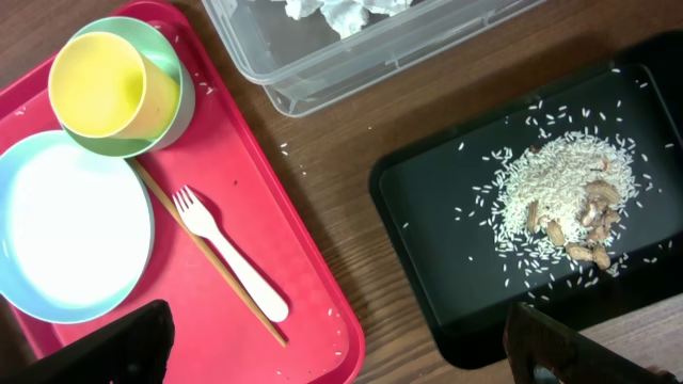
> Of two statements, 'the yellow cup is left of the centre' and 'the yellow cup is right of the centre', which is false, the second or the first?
the second
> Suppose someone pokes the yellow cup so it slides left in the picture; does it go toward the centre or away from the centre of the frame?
away from the centre
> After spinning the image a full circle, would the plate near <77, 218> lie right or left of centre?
left
